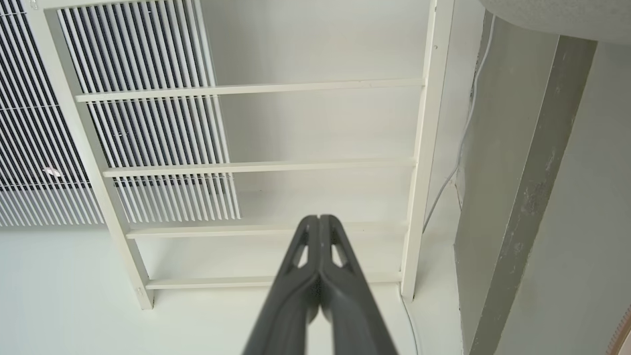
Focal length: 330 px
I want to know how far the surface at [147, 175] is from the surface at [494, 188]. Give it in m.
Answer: 0.881 metres
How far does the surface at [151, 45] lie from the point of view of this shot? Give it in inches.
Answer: The surface at [151, 45] sits about 28.7 inches away.
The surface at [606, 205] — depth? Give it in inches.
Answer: The surface at [606, 205] sits about 21.3 inches away.
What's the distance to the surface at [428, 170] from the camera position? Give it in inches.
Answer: 31.6 inches.
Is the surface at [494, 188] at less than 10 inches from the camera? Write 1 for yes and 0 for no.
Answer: 0
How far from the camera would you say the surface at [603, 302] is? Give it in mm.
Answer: The depth is 544 millimetres.
